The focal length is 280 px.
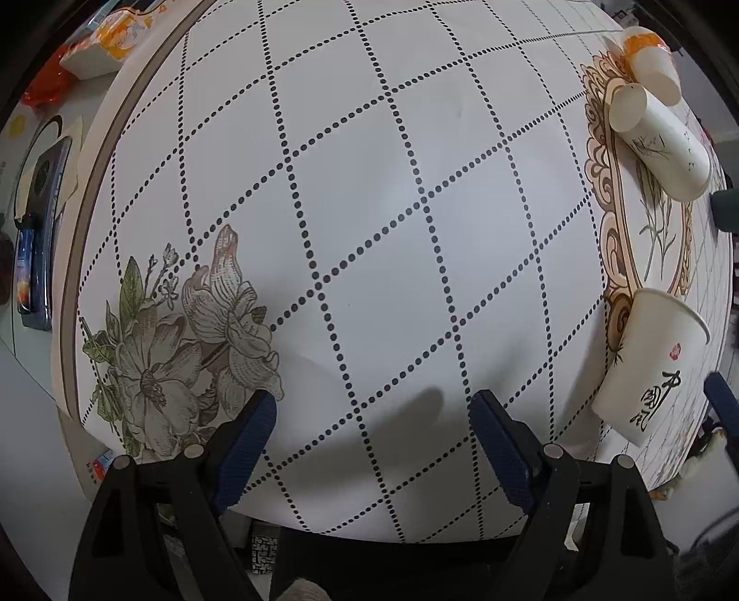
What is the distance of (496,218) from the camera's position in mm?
125

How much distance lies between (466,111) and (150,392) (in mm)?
232

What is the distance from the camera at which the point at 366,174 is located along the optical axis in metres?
0.12

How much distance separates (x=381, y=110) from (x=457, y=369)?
0.13m

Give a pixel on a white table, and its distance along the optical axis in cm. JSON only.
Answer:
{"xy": [369, 208], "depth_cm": 11.9}

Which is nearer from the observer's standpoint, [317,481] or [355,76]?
[355,76]

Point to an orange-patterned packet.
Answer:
(101, 46)

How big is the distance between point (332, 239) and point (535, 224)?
10.5cm

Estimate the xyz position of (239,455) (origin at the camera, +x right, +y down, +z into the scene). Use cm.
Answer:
(-4.2, 4.5, 7.5)

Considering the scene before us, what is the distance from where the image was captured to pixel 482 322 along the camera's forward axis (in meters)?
0.13

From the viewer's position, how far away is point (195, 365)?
0.398ft

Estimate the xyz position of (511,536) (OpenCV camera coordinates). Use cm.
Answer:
(11.9, 19.0, 16.1)

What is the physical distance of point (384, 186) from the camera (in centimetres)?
11.8

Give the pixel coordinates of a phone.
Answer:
[36,241]

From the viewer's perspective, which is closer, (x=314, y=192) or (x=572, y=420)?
(x=314, y=192)

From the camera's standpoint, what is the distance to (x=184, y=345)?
0.391 feet

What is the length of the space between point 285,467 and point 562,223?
20.5cm

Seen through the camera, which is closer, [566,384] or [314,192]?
[314,192]

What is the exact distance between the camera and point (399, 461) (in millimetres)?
137

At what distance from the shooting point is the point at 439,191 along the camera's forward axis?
0.12 metres
